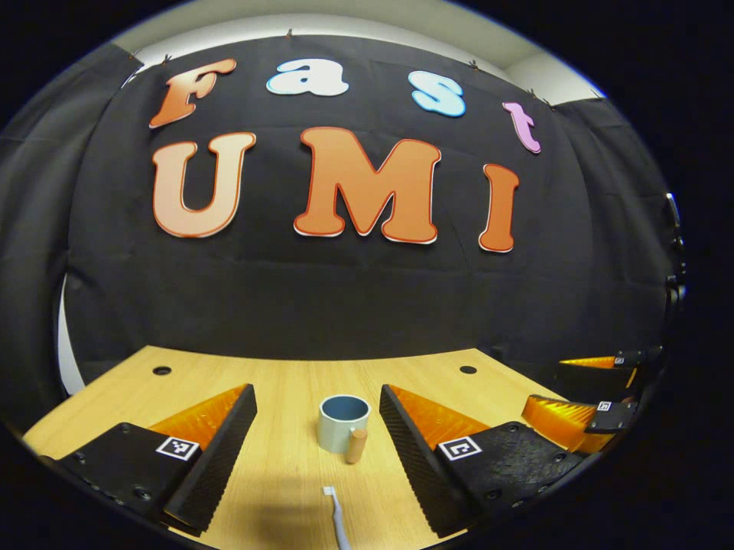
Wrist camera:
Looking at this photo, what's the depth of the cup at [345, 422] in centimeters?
28.5
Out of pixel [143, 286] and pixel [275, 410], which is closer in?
pixel [275, 410]
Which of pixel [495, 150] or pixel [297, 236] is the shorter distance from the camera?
pixel [297, 236]
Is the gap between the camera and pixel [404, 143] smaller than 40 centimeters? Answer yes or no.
no
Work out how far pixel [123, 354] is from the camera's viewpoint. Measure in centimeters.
49.3
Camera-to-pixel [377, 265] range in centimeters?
66.4
